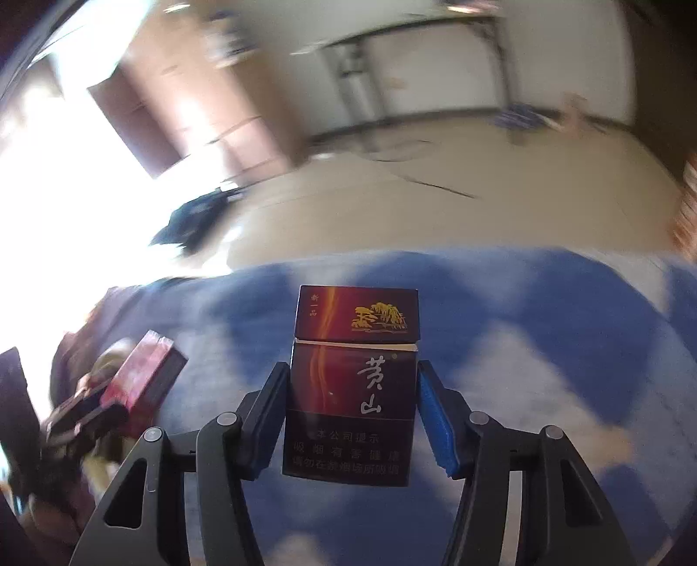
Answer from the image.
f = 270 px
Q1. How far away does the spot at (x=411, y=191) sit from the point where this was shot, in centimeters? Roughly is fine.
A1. About 113 centimeters.

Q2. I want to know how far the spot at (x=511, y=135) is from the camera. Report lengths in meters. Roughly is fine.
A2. About 1.12 meters.

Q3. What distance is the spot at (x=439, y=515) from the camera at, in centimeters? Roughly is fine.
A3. About 13 centimeters.

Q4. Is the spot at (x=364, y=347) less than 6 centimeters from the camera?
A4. No.

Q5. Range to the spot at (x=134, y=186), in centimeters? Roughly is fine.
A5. About 158 centimeters.

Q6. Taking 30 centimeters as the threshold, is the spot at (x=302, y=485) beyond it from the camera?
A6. No.

